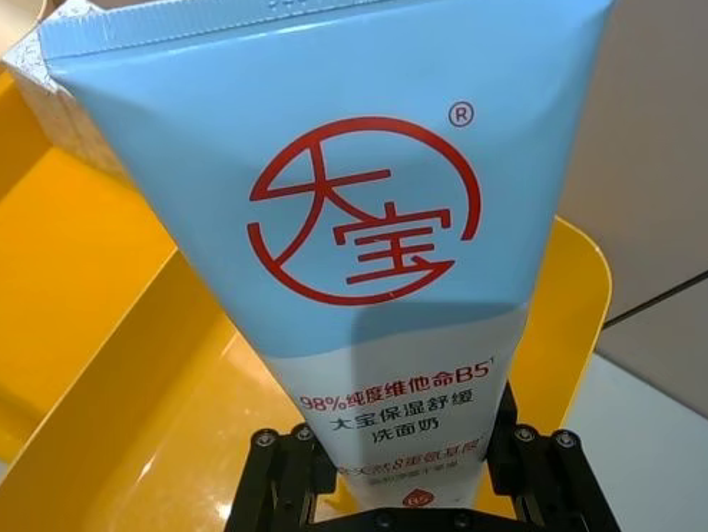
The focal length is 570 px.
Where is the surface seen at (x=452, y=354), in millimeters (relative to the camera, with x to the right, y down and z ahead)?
(21, 19, 117)

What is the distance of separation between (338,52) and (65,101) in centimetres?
30.3

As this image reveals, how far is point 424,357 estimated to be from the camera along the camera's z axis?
4.57 inches

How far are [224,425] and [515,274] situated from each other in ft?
0.98

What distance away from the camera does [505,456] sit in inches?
5.68

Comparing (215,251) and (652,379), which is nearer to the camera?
(215,251)

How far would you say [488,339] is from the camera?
0.379 feet

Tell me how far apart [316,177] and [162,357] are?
10.64 inches

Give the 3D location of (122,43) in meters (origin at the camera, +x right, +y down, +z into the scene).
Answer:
(-0.028, -0.027, 0.070)

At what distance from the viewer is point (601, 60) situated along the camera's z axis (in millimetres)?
213

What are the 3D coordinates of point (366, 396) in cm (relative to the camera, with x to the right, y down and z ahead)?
(0.3, 2.9, 12.3)

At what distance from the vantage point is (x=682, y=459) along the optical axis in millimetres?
377

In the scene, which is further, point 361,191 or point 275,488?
point 275,488

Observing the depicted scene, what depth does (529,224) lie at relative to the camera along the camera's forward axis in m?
0.10

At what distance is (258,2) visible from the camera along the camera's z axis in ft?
0.23

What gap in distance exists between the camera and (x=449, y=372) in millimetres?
121

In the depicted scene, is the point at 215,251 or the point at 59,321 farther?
the point at 59,321

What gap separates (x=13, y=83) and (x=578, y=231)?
34.6cm

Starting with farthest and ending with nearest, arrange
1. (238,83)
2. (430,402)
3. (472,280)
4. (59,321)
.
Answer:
1. (59,321)
2. (430,402)
3. (472,280)
4. (238,83)

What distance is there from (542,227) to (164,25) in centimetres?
6.7

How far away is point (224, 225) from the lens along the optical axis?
0.09m

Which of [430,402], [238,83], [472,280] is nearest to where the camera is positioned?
[238,83]

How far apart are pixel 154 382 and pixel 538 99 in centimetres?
30.3
